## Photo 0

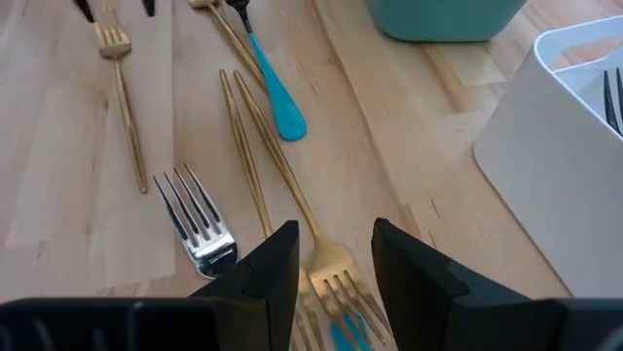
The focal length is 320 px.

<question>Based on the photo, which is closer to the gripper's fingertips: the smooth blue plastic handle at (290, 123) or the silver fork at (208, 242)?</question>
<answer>silver fork</answer>
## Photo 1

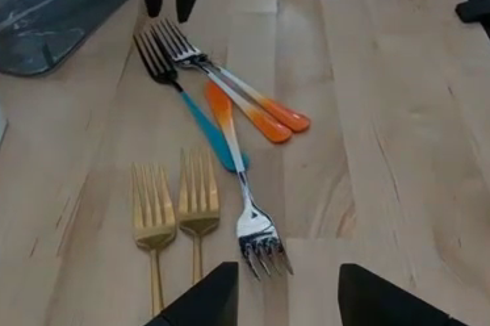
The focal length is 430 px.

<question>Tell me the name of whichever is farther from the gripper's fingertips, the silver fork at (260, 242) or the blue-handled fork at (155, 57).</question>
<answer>blue-handled fork</answer>
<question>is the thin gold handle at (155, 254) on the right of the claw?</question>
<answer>Nope</answer>
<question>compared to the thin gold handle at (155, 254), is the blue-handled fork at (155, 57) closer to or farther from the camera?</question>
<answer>farther</answer>
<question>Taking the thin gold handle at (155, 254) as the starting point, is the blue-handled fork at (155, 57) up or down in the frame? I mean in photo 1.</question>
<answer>up</answer>
